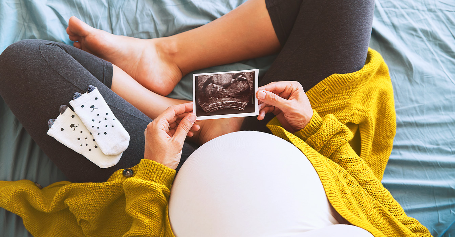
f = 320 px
> Can you tell how far the ultrasound photo is from the camera? Answer in a sentence.
It's about 52.5 cm away.
> what depth is the sock with dot pattern near (79, 138) at
Tell me briefly.
51.3 cm.
> Estimate the camera's range to the spot at pixel (89, 156). Tell me briefly.
Roughly 51.0 cm from the viewpoint.
> From the camera, how far is the spot at pixel (230, 203)? Tell me briefly.
Roughly 39.1 cm from the viewpoint.
> Which is farther out, the spot at pixel (13, 58) or the spot at pixel (152, 64)? Answer in a sentence.
The spot at pixel (152, 64) is further.
